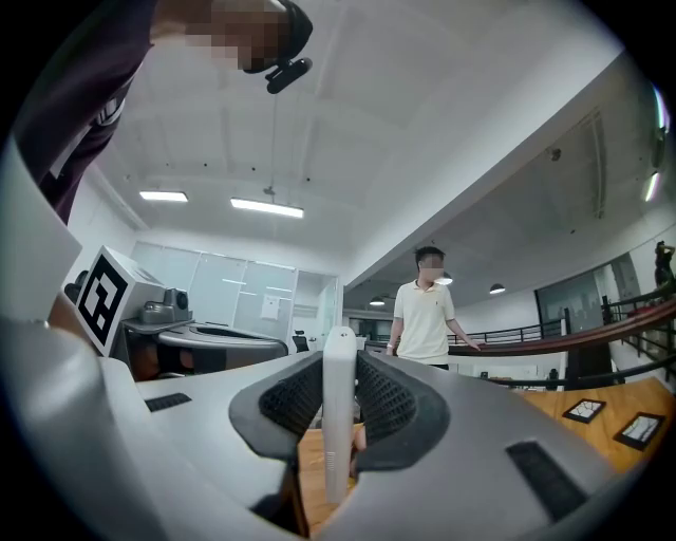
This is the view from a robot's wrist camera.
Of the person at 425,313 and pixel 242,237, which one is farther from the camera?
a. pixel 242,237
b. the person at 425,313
a. pixel 242,237
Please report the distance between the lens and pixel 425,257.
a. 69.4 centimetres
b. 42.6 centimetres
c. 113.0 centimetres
c. 113.0 centimetres
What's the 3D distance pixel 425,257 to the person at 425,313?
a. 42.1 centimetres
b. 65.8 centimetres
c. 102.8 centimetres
a. 42.1 centimetres
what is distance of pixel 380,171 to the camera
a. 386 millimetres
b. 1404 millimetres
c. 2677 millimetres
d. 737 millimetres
c. 2677 millimetres
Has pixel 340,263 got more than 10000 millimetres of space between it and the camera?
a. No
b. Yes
a. No
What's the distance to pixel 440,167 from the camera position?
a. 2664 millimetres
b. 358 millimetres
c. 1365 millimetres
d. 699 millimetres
c. 1365 millimetres
